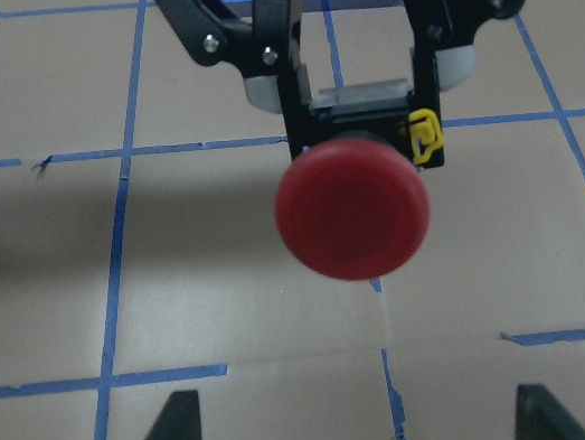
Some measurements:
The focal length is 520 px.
Query: what is the distance from camera to the spot at (576, 153) minus the distance to the spot at (446, 314)
(Unit: inches)
Result: ~3.1 inches.
Query: Does the spot at (107, 86) appear closer to the camera than the spot at (176, 337) in this picture?
Result: Nope.
Query: What distance is the spot at (232, 103) from the camera at in inches?
Result: ~23.4 inches.
